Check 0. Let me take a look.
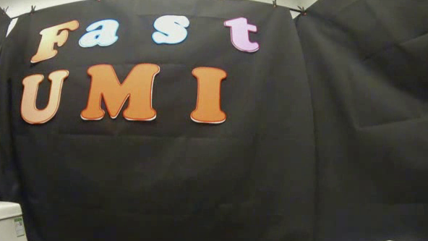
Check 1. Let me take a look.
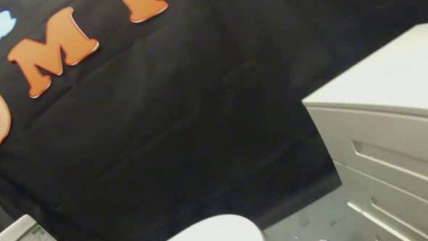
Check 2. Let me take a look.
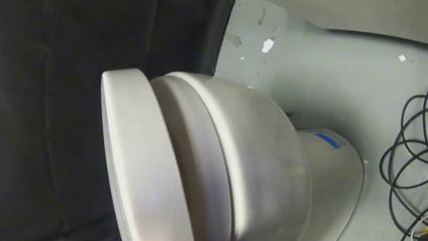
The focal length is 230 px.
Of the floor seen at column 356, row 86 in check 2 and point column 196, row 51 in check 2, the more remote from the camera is point column 196, row 51 in check 2.
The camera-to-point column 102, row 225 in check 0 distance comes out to 1064 mm.
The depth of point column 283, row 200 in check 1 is 1255 mm.
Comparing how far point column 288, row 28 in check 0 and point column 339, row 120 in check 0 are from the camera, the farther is point column 288, row 28 in check 0.
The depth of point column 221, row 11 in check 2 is 1187 mm.
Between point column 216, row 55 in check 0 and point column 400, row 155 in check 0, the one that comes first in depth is point column 400, row 155 in check 0.
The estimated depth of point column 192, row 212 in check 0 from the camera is 1138 mm.
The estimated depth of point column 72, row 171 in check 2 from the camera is 960 mm.
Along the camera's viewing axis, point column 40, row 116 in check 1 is 913 mm out.
